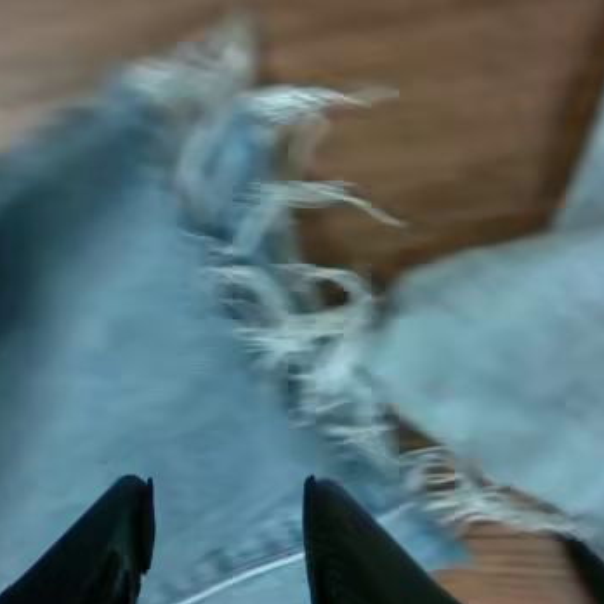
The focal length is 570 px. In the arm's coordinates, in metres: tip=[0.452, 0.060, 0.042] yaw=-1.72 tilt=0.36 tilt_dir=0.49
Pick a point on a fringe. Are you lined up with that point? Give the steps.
Fringe: pixel (275, 247)
Spot straight below the gripper: (269, 408)
Gap right in the image ~ 0.001 m
Gap up in the image ~ 0.041 m
Image right, in the arm's axes = (cos(yaw), sin(yaw)) = (cos(-1.72), sin(-1.72)) = (-0.149, -0.989)
Image up, in the arm's axes = (-sin(yaw), cos(yaw)) = (0.989, -0.149)
Move = gap right * image right + gap up * image up = 0.001 * (-0.149, -0.989) + 0.041 * (0.989, -0.149) = (0.040, -0.007) m
New position = tip + move = (0.452, 0.060) + (0.040, -0.007) = (0.492, 0.053) m
Distance to move = sqrt(0.040**2 + (-0.007)**2) = 0.041 m
Lined up (within 0.02 m)? 0.041 >= 0.02, so no
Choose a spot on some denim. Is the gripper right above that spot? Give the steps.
Denim: pixel (61, 368)
Spot straight below the gripper: (269, 408)
Gap right in the image ~ -0.057 m
Gap up in the image ~ 0.006 m
Image right, in the arm's axes = (cos(yaw), sin(yaw)) = (cos(-1.72), sin(-1.72)) = (-0.149, -0.989)
Image up, in the arm's axes = (-sin(yaw), cos(yaw)) = (0.989, -0.149)
Move = gap right * image right + gap up * image up = -0.057 * (-0.149, -0.989) + 0.006 * (0.989, -0.149) = (0.014, 0.055) m
New position = tip + move = (0.452, 0.060) + (0.014, 0.055) = (0.466, 0.115) m
Distance to move = sqrt(0.014**2 + 0.055**2) = 0.057 m
Lined up (within 0.02 m)? 0.057 >= 0.02, so no
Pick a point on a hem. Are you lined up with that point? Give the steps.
Hem: pixel (323, 347)
Spot straight below the gripper: (269, 408)
Gap right in the image ~ 0.014 m
Gap up in the image ~ 0.017 m
Image right, in the arm's axes = (cos(yaw), sin(yaw)) = (cos(-1.72), sin(-1.72)) = (-0.149, -0.989)
Image up, in the arm's axes = (-sin(yaw), cos(yaw)) = (0.989, -0.149)
Move = gap right * image right + gap up * image up = 0.014 * (-0.149, -0.989) + 0.017 * (0.989, -0.149) = (0.015, -0.016) m
New position = tip + move = (0.452, 0.060) + (0.015, -0.016) = (0.467, 0.044) m
Distance to move = sqrt(0.015**2 + (-0.016)**2) = 0.022 m
Lined up (within 0.02 m)? 0.022 >= 0.02, so no
